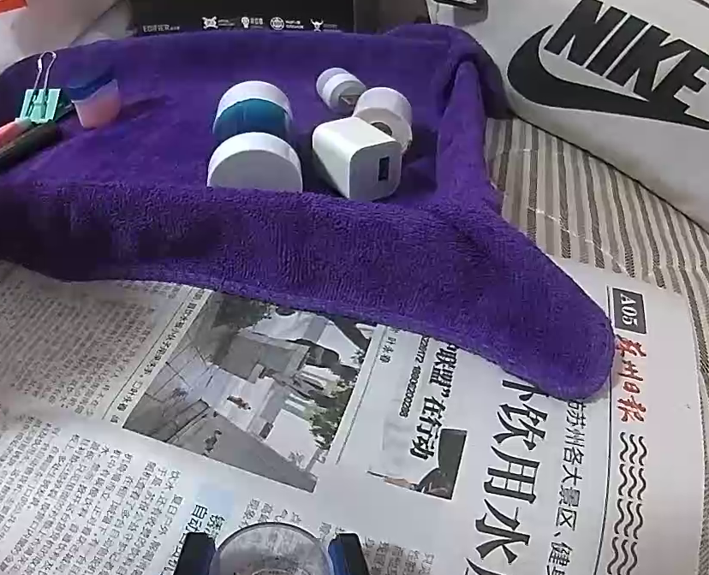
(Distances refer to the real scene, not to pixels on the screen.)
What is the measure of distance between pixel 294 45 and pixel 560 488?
11.64 inches

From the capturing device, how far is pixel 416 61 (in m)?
0.303

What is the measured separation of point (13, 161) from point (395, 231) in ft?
0.782

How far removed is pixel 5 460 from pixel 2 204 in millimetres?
106

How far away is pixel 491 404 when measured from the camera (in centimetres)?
15.2

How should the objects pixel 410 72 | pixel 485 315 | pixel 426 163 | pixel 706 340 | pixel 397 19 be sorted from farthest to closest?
pixel 397 19 → pixel 410 72 → pixel 426 163 → pixel 706 340 → pixel 485 315

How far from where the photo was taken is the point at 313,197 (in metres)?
0.160

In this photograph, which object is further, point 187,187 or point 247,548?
point 187,187

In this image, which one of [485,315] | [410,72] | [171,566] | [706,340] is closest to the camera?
[171,566]

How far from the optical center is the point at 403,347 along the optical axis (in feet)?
0.549

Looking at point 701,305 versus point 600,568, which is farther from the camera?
point 701,305

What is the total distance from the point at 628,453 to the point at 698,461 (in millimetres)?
28

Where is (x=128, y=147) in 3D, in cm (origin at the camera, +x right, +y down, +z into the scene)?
(-11.7, -8.1, 26.3)

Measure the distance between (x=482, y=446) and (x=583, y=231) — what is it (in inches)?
5.25

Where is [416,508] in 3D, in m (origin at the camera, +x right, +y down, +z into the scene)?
(0.017, 0.056, 0.127)

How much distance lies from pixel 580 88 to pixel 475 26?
7.4cm

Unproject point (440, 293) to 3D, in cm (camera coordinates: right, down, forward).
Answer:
(2.7, 0.1, 16.2)

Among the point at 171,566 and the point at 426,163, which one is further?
the point at 426,163

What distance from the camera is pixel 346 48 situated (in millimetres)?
313

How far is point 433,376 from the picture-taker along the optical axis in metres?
0.160

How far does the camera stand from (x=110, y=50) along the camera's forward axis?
0.332 metres

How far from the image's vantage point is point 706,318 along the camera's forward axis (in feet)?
0.638

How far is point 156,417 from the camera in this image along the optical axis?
14.4cm
